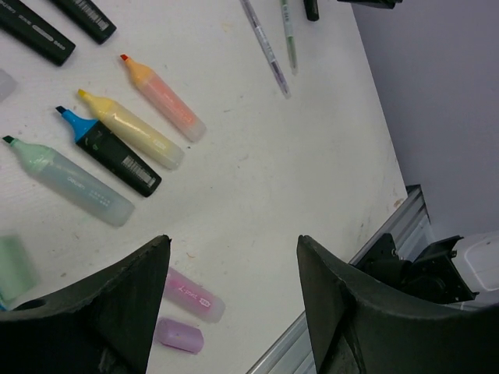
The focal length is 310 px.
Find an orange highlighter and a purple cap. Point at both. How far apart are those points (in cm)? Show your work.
Orange highlighter: at (146, 79), depth ≈ 28.0 cm
Purple cap: at (182, 336), depth ≈ 26.6 cm
Gap across the image ≈ 23.5 cm
Depth gap = 28.0 − 26.6 = 1.4 cm
Distance = √(gap across the image² + depth gap²) = √(23.5² + 1.4²) = 23.5 cm
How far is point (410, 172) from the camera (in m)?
0.685
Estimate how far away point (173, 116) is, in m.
0.297
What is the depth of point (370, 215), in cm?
53.9
